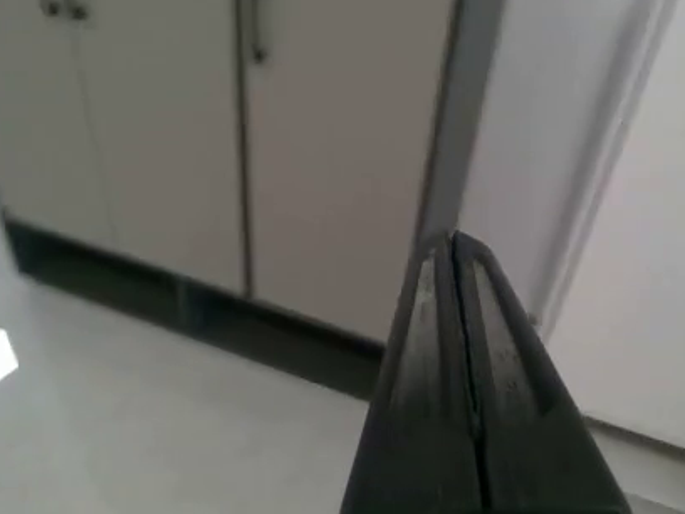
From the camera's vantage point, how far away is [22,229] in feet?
3.129

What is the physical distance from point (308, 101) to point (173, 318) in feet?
1.541

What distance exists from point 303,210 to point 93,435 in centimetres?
42.4

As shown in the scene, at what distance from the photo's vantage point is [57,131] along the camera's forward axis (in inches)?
30.44

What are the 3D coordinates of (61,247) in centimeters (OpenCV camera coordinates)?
(-48.5, -1.5, 100.8)

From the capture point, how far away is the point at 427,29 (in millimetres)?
505

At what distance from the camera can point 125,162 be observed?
2.480ft

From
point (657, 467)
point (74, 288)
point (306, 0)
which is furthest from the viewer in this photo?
point (74, 288)

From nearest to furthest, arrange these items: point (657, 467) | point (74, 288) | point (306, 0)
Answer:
1. point (306, 0)
2. point (657, 467)
3. point (74, 288)

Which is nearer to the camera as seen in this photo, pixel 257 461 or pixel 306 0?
pixel 306 0

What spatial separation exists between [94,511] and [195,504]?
117 millimetres

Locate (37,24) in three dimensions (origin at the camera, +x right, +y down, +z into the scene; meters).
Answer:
(-0.352, -0.270, 0.683)

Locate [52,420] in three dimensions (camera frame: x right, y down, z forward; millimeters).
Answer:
(-394, 225, 786)

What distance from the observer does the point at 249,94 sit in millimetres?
622

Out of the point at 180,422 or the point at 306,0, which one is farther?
the point at 180,422

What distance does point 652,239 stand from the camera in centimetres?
53.4

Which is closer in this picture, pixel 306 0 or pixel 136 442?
pixel 306 0

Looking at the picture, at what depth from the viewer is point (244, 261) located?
0.778 meters

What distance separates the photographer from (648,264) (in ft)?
1.807

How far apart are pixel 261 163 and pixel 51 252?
537 mm

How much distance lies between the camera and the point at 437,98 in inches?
21.19

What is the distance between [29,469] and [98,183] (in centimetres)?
38.2

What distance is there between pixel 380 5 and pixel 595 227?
308 millimetres
